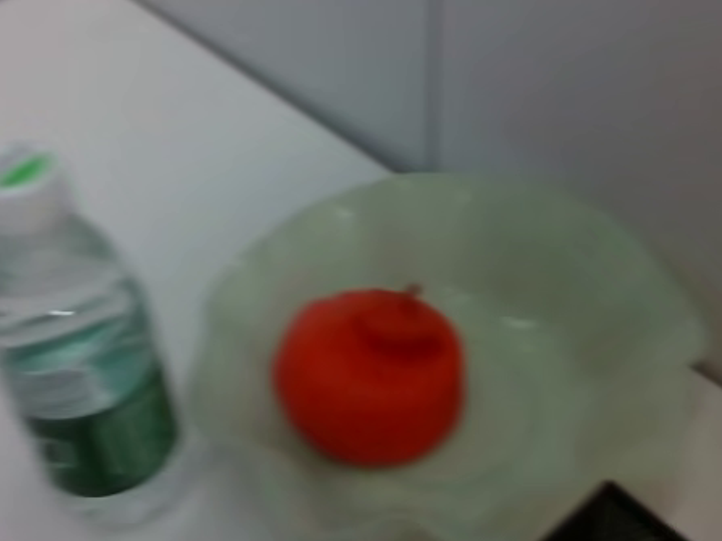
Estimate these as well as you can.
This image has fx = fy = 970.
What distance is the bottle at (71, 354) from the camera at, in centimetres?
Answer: 35.2
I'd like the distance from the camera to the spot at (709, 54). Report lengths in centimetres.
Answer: 38.3
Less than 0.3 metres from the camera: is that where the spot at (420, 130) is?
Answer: No.
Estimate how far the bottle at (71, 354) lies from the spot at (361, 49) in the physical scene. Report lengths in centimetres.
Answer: 28.9
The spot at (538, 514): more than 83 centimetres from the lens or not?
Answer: No.
